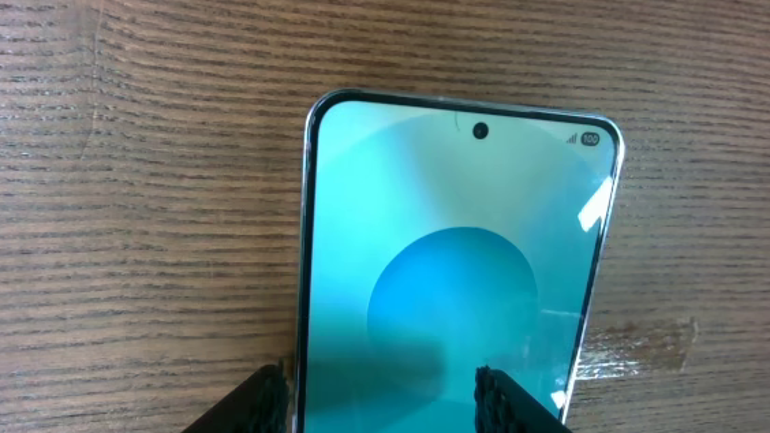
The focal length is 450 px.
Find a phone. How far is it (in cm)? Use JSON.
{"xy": [459, 189], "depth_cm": 9.5}
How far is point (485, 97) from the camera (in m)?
0.10
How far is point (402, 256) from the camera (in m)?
0.10
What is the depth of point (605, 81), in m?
0.11
